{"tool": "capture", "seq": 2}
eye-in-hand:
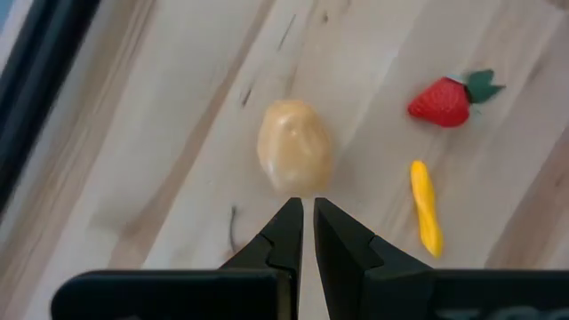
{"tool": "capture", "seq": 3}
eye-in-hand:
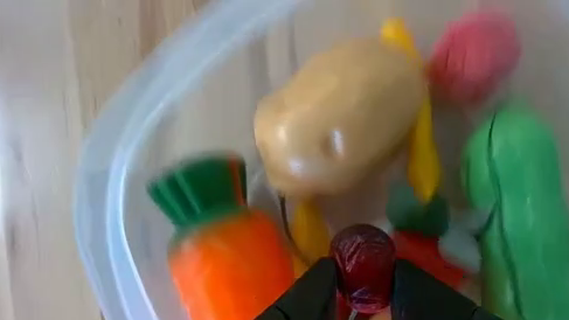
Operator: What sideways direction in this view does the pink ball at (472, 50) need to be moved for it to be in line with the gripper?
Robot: left
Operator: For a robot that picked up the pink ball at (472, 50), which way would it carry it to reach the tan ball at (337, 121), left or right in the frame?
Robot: left
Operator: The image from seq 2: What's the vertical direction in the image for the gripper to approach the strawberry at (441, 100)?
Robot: up
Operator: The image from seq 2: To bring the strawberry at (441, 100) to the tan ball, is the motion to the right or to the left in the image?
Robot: left
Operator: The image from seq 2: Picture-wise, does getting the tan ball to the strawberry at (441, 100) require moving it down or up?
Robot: up
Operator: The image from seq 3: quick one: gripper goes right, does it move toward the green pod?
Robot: Yes.
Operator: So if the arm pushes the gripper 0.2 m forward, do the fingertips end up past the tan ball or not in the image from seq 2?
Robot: Yes.
